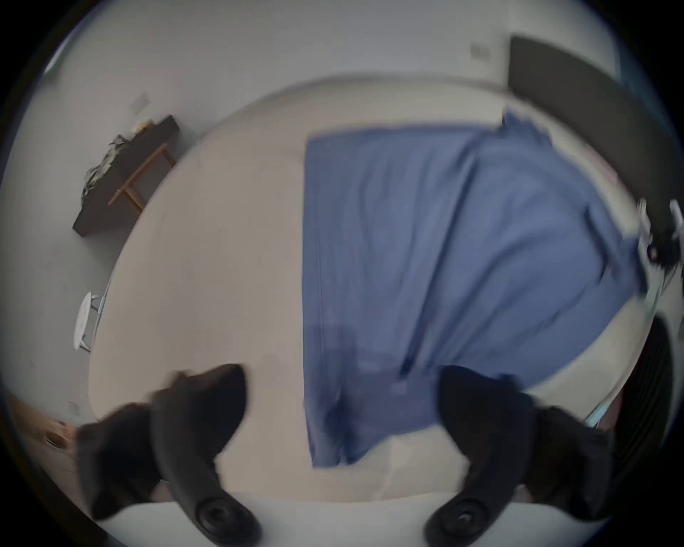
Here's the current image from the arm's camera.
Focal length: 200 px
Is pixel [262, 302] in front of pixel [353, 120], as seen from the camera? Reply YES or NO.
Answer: YES
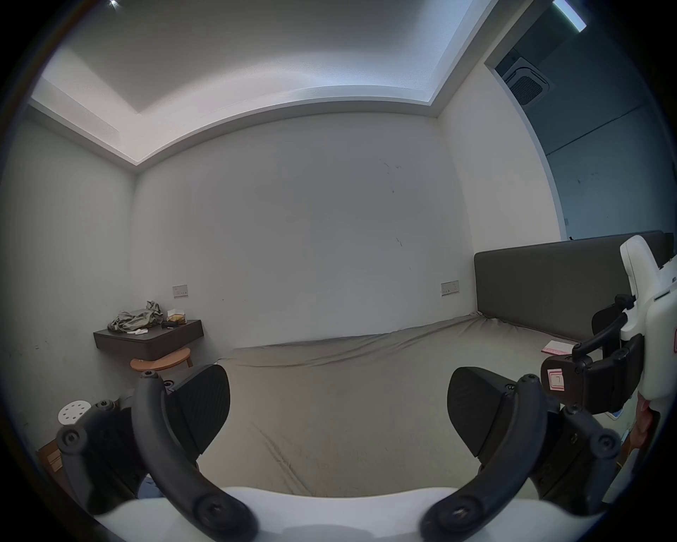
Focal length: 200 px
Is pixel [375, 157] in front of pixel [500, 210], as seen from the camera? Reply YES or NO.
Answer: NO
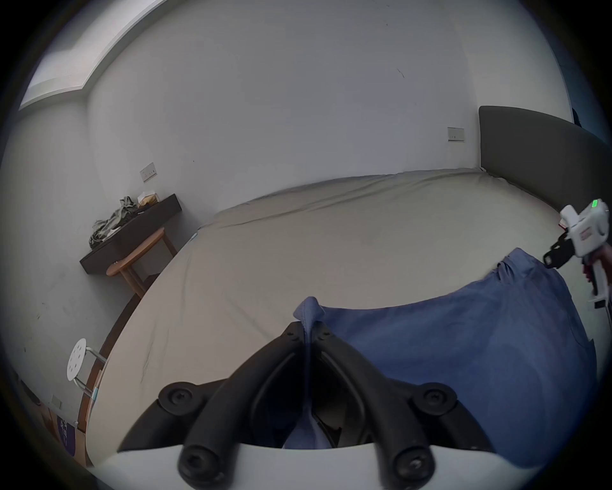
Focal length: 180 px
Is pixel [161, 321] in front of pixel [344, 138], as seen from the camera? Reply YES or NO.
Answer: YES
